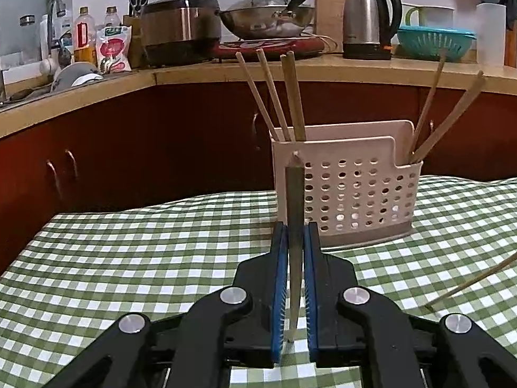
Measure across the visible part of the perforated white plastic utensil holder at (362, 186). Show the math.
Real size ≈ 16.0 cm
Edges: (344, 123), (352, 246)
Size in pixels = √((352 − 344)² + (246 − 123)²) = 123 px
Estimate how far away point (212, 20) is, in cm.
105.1
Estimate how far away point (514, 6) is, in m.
0.913
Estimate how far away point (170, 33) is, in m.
0.963
